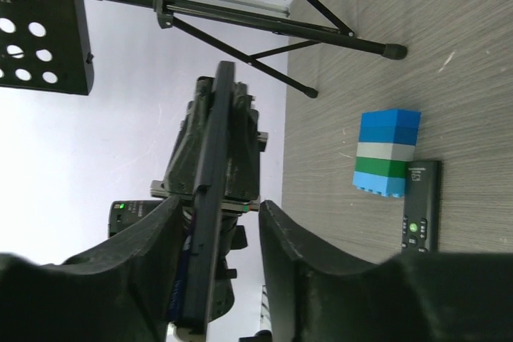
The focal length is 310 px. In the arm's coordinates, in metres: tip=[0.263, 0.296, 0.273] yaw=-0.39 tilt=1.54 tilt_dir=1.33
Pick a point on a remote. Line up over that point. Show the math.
Remote: at (422, 176)
Spot straight below the gripper: right of the picture
Gap right in the picture ≈ -0.098 m
Gap up in the picture ≈ 0.100 m
Picture right, in the arm's axes = (cos(yaw), sin(yaw)) = (cos(-0.39), sin(-0.39)) = (0.925, -0.380)
Picture up, in the arm's axes = (-sin(yaw), cos(yaw)) = (0.380, 0.925)
Move = gap right * picture right + gap up * picture up = -0.098 * (0.925, -0.380) + 0.100 * (0.380, 0.925) = (-0.053, 0.130) m
Goal = tip + move = (0.263, 0.296) + (-0.053, 0.130) = (0.210, 0.426) m
Distance to move = sqrt((-0.053)^2 + 0.130^2) = 0.140 m
Lined up before the move (within 0.02 m)? 0.140 >= 0.02, so no
